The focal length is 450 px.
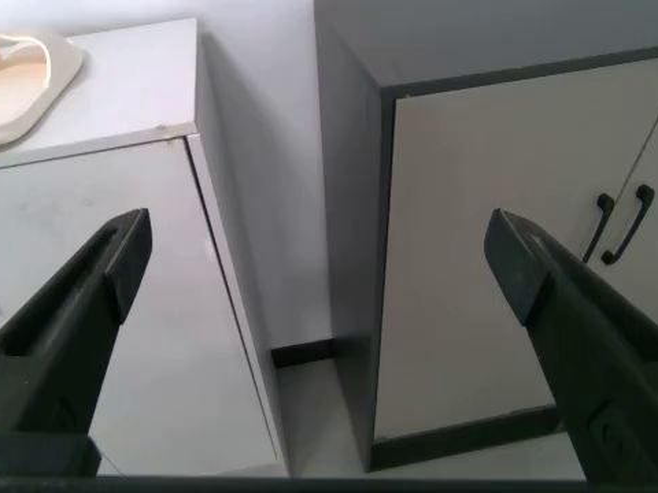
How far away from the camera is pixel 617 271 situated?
0.63m

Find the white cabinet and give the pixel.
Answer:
(19, 226)

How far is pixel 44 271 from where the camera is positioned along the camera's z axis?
0.40m

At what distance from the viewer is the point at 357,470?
81.0cm

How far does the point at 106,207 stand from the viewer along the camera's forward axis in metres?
0.37
